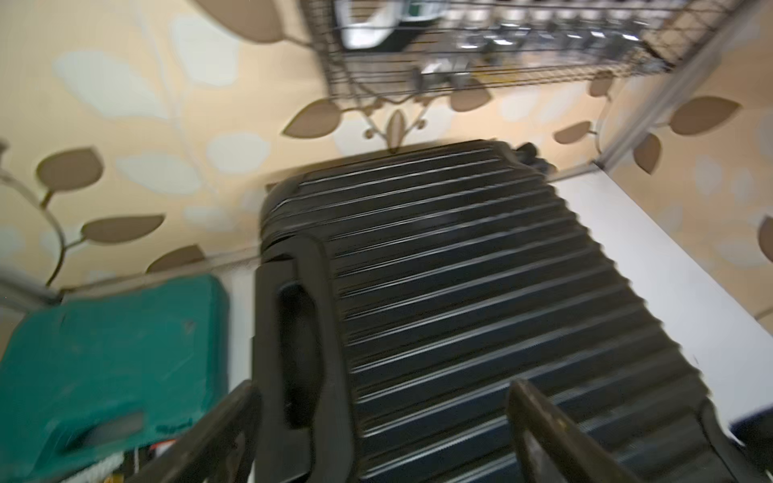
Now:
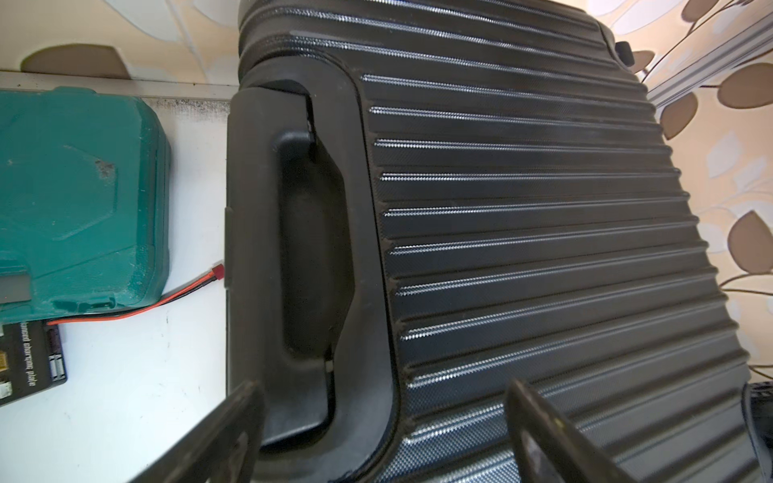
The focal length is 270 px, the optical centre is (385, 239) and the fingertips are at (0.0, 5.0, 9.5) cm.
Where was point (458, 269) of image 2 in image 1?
[397, 347]
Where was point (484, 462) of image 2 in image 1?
out of view
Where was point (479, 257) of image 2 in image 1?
[412, 335]
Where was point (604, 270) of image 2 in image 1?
[521, 325]
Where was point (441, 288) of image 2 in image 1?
[384, 362]
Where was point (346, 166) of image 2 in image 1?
[313, 294]
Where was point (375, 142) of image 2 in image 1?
[336, 275]
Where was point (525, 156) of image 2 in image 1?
[444, 254]
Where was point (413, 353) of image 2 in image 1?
[366, 412]
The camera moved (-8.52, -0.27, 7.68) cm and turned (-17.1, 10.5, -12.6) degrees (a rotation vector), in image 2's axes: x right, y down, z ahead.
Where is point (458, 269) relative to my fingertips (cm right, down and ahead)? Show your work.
In image 1: (397, 347)
Lens distortion: small
With the camera's turn undone = (397, 347) rotated by (17.1, -10.5, 12.6) degrees = (334, 257)
Disparity in x = 334 − 458 = -124 px
Pixels from centre = 334 − 385 = -51 px
Depth = (focal length × move right − pixels from centre × move ahead) / disparity = (270 × (-8.52) − (-51) × 7.68) / (-124) = (-2300.4 − (-391.68)) / (-124) = -1908.72 / (-124) = 15.4 cm
Right of the camera = (x − centre x) × depth / focal length = (458 − 385) × 15.4 / 270 = 4.2 cm
Down from the camera = (y − centre y) × depth / focal length = (269 − 239) × 15.4 / 270 = 1.7 cm
Offset = (right, down, depth) − fingertips = (4.2, 1.7, 15.4) − (0.0, 5.0, 9.5) = (4.2, -3.3, 5.9) cm
If I closed now, would that point be between the fingertips? no
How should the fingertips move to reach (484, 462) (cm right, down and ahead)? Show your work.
In image 1: out of view, so can't triangulate
Estimated depth ≈ 13.4 cm
Right of the camera ≈ 4.9 cm
Down from the camera ≈ 10.4 cm
Offset = (right, down, depth) − fingertips = (4.9, 10.4, 13.4) − (0.0, 5.0, 9.5) = (4.9, 5.4, 3.9) cm
If I closed now, would that point be between the fingertips? no
